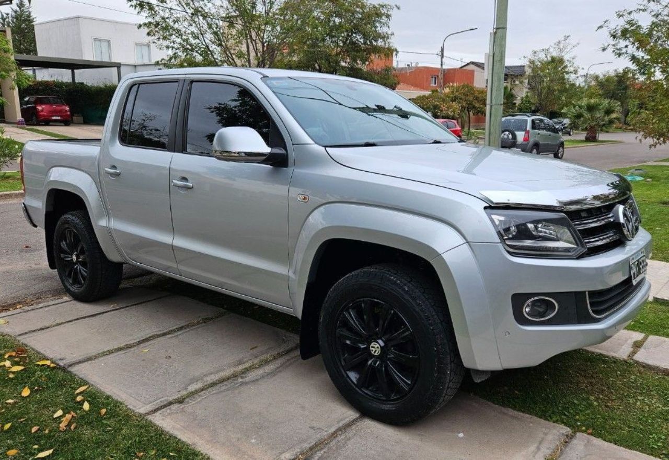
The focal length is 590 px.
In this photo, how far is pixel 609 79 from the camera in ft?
197

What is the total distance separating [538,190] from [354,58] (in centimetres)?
2970

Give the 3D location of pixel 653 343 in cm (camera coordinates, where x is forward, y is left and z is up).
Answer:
(398, -216, -77)

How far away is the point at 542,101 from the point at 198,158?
161 feet

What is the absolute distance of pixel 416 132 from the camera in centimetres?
404

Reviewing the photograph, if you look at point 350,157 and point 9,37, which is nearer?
point 350,157

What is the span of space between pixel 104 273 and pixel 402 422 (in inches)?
117

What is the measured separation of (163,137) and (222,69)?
659 millimetres

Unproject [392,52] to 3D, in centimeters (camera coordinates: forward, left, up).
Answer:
(3350, -329, 1011)

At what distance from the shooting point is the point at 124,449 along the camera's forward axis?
281cm

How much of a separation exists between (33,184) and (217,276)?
250 centimetres

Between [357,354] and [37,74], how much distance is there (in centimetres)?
4655

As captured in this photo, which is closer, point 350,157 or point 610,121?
point 350,157

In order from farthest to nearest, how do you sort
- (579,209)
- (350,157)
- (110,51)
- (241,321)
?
(110,51), (241,321), (350,157), (579,209)

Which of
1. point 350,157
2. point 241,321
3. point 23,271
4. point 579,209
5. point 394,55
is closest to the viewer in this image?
point 579,209

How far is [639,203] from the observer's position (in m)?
9.61

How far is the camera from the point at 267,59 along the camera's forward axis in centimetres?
1697

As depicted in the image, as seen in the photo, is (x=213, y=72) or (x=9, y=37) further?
(x=9, y=37)

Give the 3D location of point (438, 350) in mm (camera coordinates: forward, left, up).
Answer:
(2734, -486, -560)

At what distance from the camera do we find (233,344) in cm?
412

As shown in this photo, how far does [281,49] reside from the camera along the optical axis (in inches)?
666

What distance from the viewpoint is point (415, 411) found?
9.50 feet

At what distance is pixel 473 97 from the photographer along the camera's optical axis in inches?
1572
